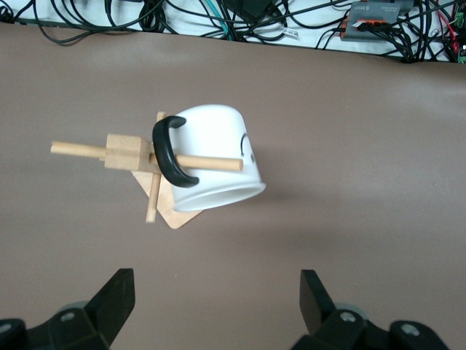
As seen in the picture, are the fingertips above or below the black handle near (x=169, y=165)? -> Below.
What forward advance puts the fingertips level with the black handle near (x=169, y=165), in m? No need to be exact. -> About 0.07 m.
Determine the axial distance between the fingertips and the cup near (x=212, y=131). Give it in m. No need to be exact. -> About 0.09 m.
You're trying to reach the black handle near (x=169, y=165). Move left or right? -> Left.
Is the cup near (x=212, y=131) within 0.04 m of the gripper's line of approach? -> No.
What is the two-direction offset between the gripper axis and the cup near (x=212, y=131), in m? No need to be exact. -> Left 0.01 m, up 0.10 m.
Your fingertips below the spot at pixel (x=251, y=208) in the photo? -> Yes.
